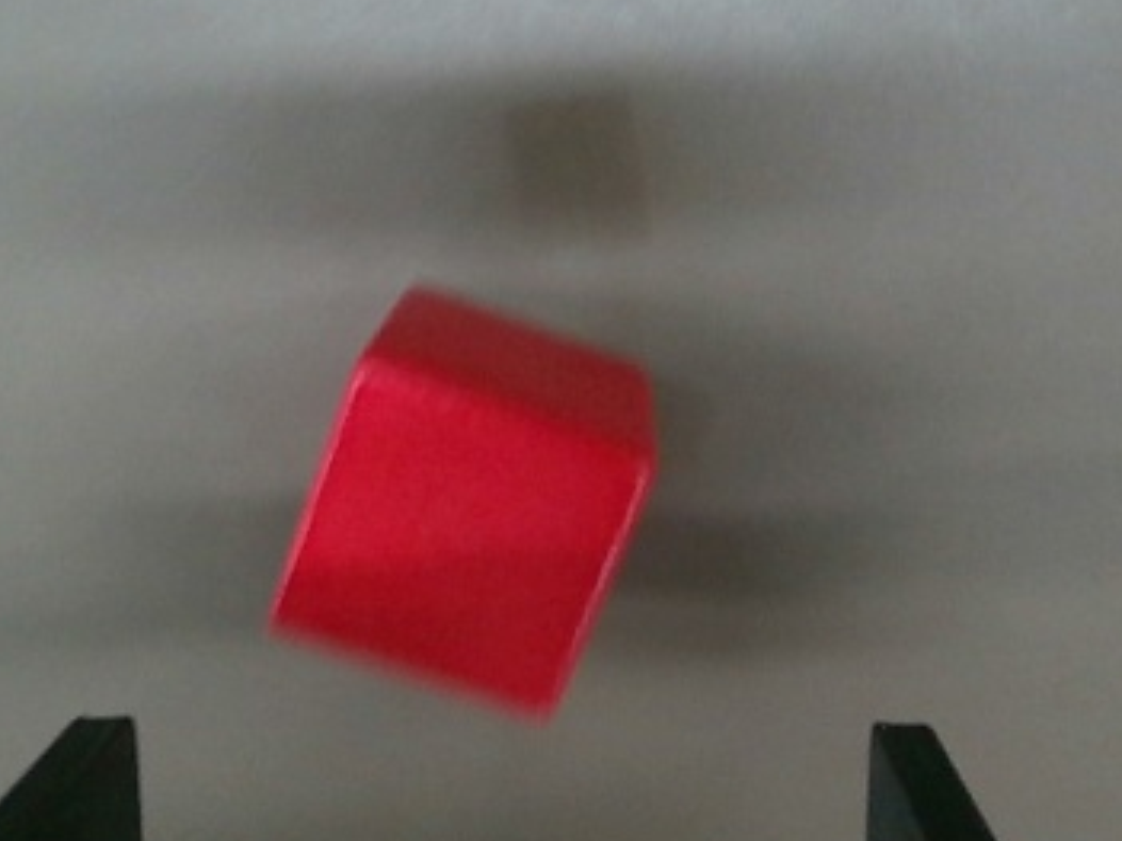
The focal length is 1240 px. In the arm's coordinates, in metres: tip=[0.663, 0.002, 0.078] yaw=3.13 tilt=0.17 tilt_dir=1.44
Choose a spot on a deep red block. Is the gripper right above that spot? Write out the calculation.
Deep red block: pixel (487, 468)
Where the gripper would land: (526, 601)
Offset right in the image ~ -0.006 m
Offset up in the image ~ 0.023 m
Image right, in the arm's axes = (cos(yaw), sin(yaw)) = (cos(3.13), sin(3.13)) = (-1.000, 0.012)
Image up, in the arm's axes = (-sin(yaw), cos(yaw)) = (-0.012, -1.000)
Move = offset right * image right + offset up * image up = -0.006 * (-1.000, 0.012) + 0.023 * (-0.012, -1.000) = (0.006, -0.023) m
Target = tip + move = (0.663, 0.002) + (0.006, -0.023) = (0.669, -0.021) m
Distance to move = sqrt(0.006**2 + (-0.023)**2) = 0.024 m
Lined up (within 0.02 m)? 0.024 >= 0.02, so no
